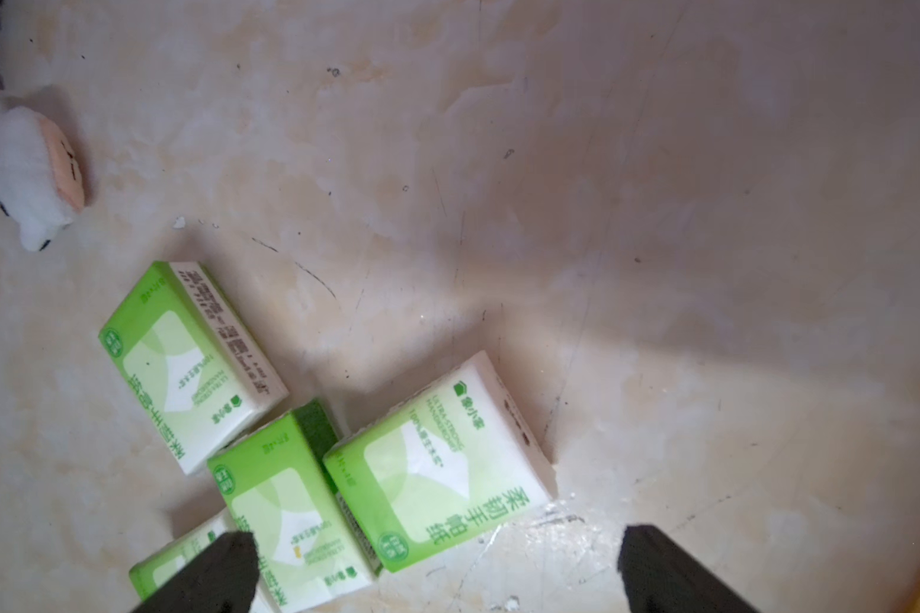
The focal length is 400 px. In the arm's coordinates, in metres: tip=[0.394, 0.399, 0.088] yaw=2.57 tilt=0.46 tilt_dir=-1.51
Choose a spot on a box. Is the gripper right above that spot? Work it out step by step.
Box: at (439, 471)
Going straight down, the gripper lands at: (468, 478)
Error right in the picture ≈ -0.011 m
Error up in the picture ≈ 0.002 m
Picture right, in the arm's axes = (cos(yaw), sin(yaw)) = (cos(2.57), sin(2.57)) = (-0.841, 0.541)
Picture up, in the arm's axes = (-sin(yaw), cos(yaw)) = (-0.541, -0.841)
Move = error right × picture right + error up × picture up = -0.011 × (-0.841, 0.541) + 0.002 × (-0.541, -0.841) = (0.008, -0.008) m
New position = tip + move = (0.394, 0.399) + (0.008, -0.008) = (0.402, 0.391) m
Length of the move = √(0.008² + (-0.008)²) = 0.011 m
Lined up (within 0.02 m)? 0.011 < 0.02, so yes
